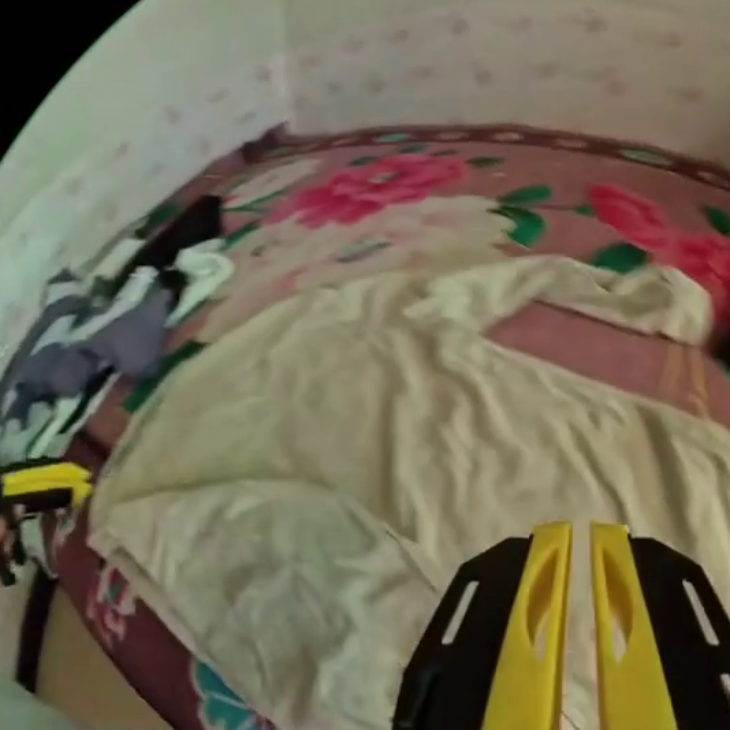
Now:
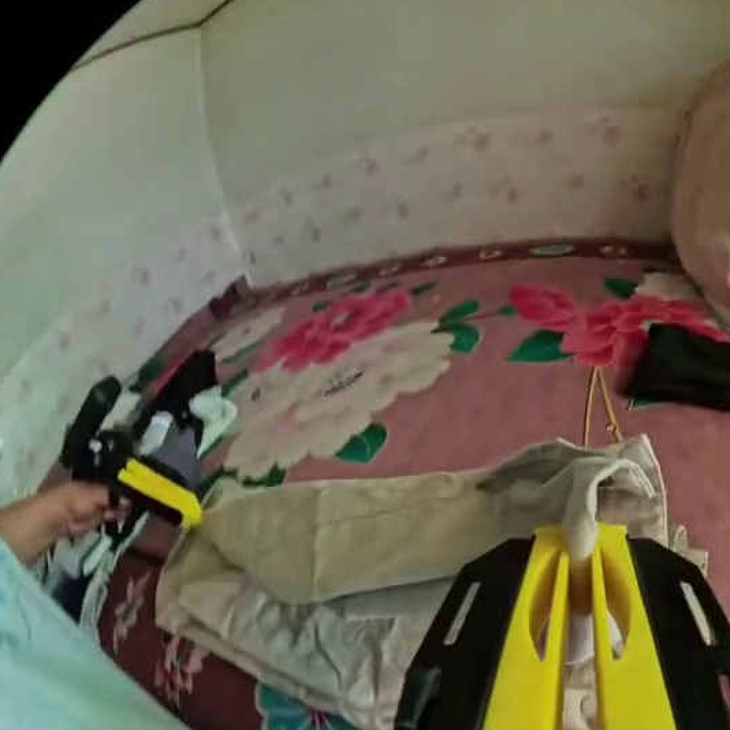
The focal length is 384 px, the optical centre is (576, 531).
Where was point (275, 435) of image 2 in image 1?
[267, 303]
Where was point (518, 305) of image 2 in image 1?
[598, 207]
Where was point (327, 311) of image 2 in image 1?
[367, 167]
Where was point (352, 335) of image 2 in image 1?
[388, 197]
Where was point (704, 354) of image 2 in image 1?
out of view
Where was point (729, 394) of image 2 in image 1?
out of view
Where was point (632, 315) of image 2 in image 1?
out of view
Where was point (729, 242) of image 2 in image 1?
out of view
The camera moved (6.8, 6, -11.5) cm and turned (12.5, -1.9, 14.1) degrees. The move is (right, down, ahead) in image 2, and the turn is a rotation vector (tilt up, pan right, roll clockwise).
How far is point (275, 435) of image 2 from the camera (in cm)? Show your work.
In image 1: (267, 303)
Lens distortion: too large to triangulate
Estimated depth ≈ 58.2 cm
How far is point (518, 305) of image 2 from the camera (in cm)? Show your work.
In image 1: (598, 207)
Lens distortion: too large to triangulate
Estimated depth ≈ 85.5 cm
